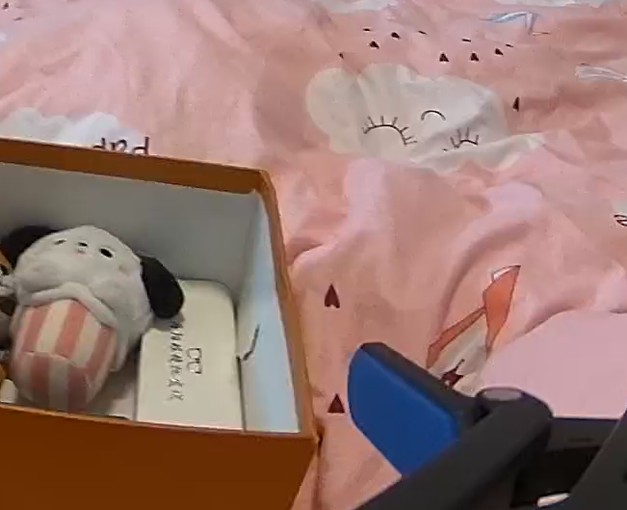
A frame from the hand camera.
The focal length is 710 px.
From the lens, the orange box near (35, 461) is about 239 millimetres away.
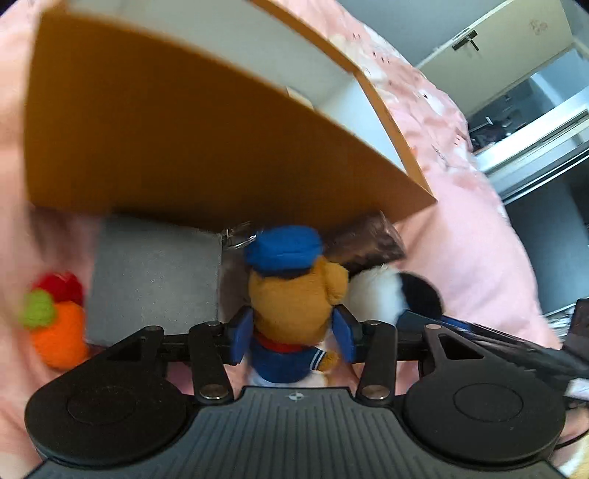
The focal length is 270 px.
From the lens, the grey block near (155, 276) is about 128 millimetres away.
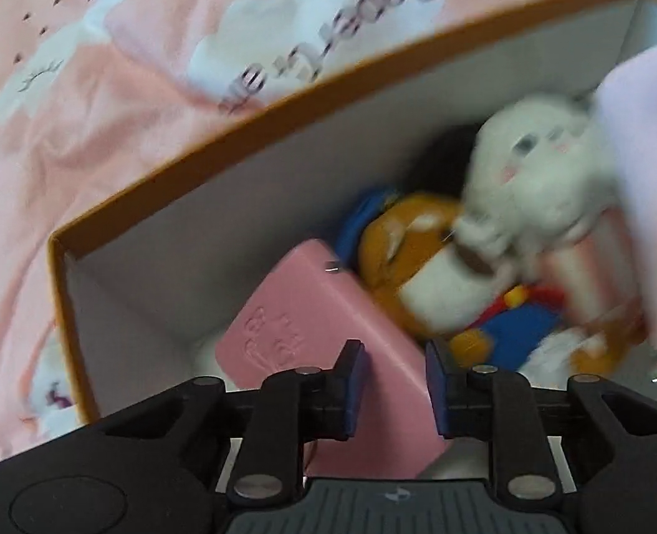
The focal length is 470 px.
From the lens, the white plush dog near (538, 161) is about 170 millimetres away.
